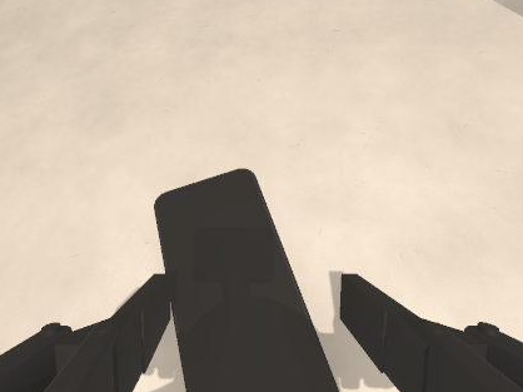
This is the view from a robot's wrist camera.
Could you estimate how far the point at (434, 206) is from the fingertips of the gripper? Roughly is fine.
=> 12 centimeters
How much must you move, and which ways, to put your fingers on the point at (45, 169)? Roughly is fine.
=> Left by 15 centimeters, then up by 6 centimeters, then forward by 8 centimeters
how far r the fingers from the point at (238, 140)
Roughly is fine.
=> 11 centimeters
